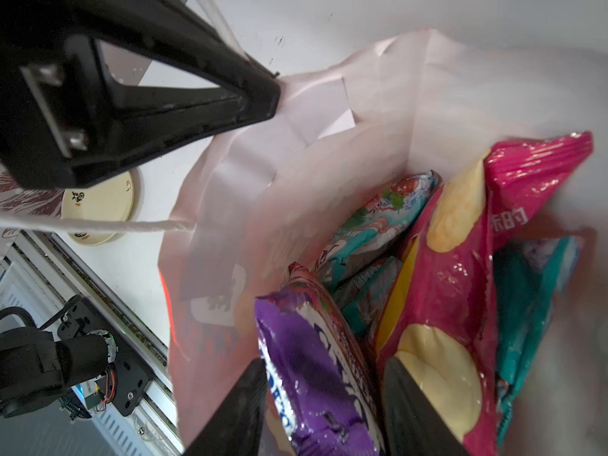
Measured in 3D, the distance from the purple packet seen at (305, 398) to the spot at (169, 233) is 0.09 meters.
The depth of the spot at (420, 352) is 0.12 meters.
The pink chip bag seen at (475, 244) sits 0.11 meters from the camera.
